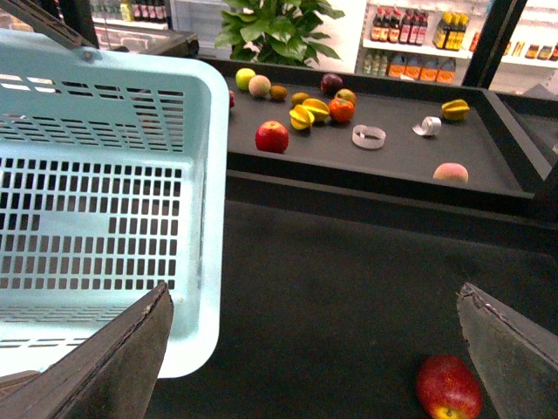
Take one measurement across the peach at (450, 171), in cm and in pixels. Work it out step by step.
Actual span ≈ 7.5 cm
Edges: (436, 170), (468, 174)
Apparent span = √((468 - 436)² + (174 - 170)²) = 32 px
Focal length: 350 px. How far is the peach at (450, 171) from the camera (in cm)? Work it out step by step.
Distance = focal length · actual span / apparent span = 350 · 7.5 / 32 = 82.0 cm
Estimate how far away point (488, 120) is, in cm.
114.2
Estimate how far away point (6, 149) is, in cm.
43.3
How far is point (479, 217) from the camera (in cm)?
69.5
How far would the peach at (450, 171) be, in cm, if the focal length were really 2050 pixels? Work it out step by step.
Distance = focal length · actual span / apparent span = 2050 · 7.5 / 32 = 480.5 cm
